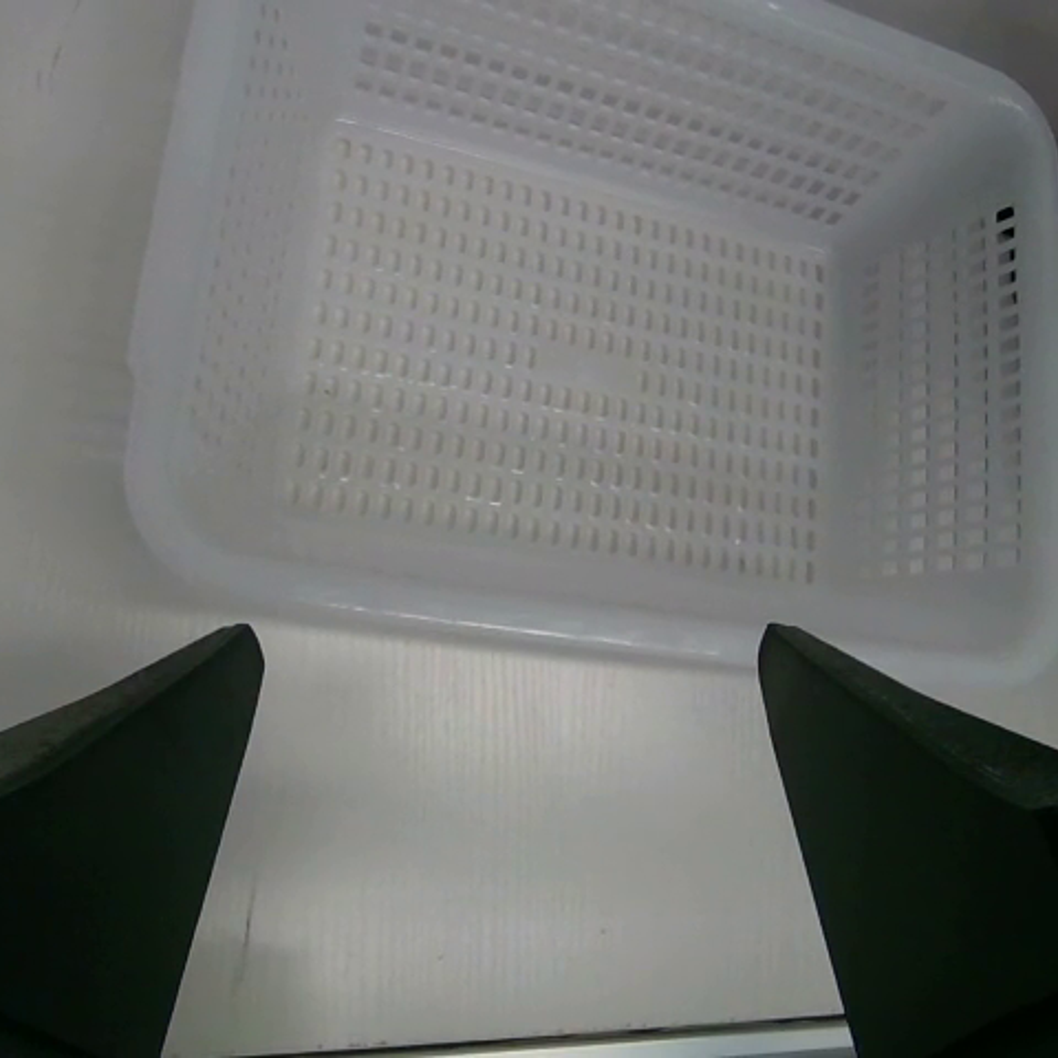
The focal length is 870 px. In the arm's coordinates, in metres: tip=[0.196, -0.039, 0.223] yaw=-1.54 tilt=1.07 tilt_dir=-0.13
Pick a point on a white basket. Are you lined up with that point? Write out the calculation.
White basket: at (635, 325)
Going straight down, the gripper lands at: (369, 664)
Offset right in the picture: about 0.123 m
Offset up in the picture: about 0.160 m
Picture right, in the arm's axes = (cos(yaw), sin(yaw)) = (cos(-1.54), sin(-1.54)) = (0.031, -1.000)
Picture up, in the arm's axes = (-sin(yaw), cos(yaw)) = (1.000, 0.031)
Move = offset right * picture right + offset up * picture up = 0.123 * (0.031, -1.000) + 0.160 * (1.000, 0.031) = (0.164, -0.118) m
Target = tip + move = (0.196, -0.039) + (0.164, -0.118) = (0.360, -0.157) m
Distance to move = sqrt(0.164^2 + (-0.118)^2) = 0.202 m
Lined up (within 0.02 m)? 0.202 >= 0.02, so no
